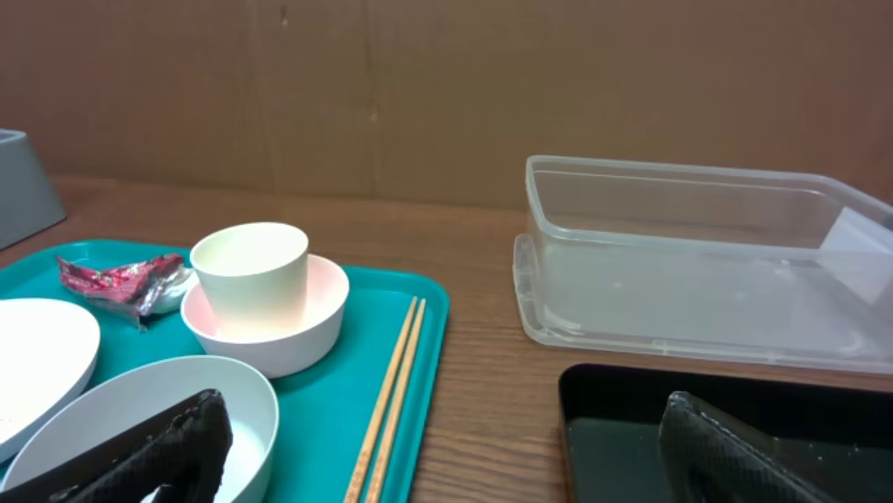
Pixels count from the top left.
1. Compared with the black tray near (x=829, y=424), is the teal tray near (x=329, y=393) further right or left in the photo?
left
2. Should the gripper move right or left so that it ends up farther from the cup?
right
3. If the robot picked up the cup, which way would it have to carry it in the image to reach the black tray near (x=829, y=424), down or up?
down
4. Quick one: in the image, is the cup down or up from the teal tray near (x=329, y=393)?
up
5. Say the robot moves its gripper 12 cm forward in the direction it's pointing. Would the fingertips end up short of where they'd be level with the teal tray near (x=329, y=393)?
yes
